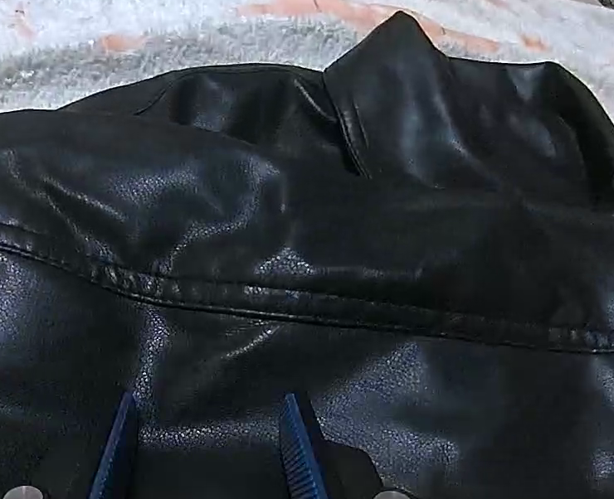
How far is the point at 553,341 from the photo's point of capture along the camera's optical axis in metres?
0.142

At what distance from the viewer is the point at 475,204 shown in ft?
0.494

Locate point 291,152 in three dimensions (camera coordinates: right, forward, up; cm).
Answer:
(-0.5, 19.1, 3.7)

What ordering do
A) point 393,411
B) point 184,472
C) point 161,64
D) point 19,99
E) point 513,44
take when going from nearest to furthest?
point 184,472 → point 393,411 → point 19,99 → point 161,64 → point 513,44

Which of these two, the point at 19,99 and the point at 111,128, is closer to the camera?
the point at 111,128

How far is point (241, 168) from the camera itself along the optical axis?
0.426ft

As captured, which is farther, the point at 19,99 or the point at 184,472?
the point at 19,99

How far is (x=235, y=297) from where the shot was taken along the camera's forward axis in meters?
0.116

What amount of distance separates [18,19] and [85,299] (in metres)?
0.197

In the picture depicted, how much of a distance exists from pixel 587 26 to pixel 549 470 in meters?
0.585

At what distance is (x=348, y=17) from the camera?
0.294m

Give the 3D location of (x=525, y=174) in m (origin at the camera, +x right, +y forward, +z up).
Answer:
(0.106, 0.230, 0.037)

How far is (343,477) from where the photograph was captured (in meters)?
0.083

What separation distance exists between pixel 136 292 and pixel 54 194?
32mm

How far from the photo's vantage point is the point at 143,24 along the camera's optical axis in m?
0.228

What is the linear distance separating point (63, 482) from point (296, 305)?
0.215ft

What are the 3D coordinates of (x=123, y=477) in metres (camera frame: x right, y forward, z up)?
(-0.033, 0.084, -0.043)

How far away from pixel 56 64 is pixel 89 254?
5.27 inches

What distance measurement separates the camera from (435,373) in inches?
4.88

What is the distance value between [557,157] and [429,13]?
15.8cm

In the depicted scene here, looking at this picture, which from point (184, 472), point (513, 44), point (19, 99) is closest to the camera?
point (184, 472)

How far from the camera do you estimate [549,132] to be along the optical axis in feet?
0.856

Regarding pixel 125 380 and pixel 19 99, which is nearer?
pixel 125 380
